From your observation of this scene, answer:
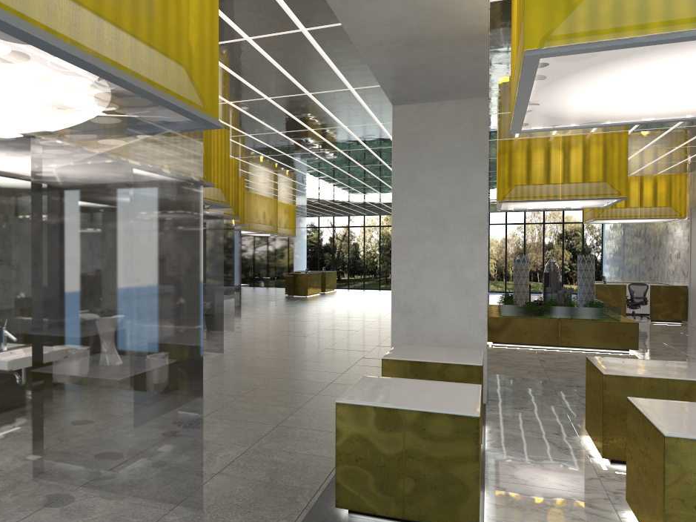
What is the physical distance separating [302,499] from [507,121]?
41.3 ft

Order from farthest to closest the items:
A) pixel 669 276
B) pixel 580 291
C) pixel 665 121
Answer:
pixel 669 276
pixel 580 291
pixel 665 121

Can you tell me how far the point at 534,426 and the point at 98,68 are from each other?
8.74m

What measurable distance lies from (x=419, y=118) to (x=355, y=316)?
1702 cm

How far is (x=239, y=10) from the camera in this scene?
27.9 feet

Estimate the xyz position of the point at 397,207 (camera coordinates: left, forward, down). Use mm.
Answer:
(-863, 12328, -992)

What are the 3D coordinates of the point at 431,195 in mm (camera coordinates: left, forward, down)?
(-1428, 12219, -1184)

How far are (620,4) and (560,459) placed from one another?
5746 mm

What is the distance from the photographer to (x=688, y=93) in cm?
717

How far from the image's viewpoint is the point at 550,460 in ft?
29.2

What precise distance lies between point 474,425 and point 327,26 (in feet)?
19.9

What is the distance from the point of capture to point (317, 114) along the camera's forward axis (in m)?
15.2

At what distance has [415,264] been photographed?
12.3 m

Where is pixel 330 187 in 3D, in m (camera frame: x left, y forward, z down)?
(0.88, 30.94, -3.51)

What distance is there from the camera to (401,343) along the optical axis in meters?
12.3

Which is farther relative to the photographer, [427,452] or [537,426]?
[537,426]

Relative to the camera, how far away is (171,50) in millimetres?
5237

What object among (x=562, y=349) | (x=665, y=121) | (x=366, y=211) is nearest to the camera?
(x=665, y=121)

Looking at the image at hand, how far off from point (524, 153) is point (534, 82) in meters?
13.7

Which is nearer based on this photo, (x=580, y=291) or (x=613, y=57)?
(x=613, y=57)

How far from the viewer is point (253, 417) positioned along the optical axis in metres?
10.1

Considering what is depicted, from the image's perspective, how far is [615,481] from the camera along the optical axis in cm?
824
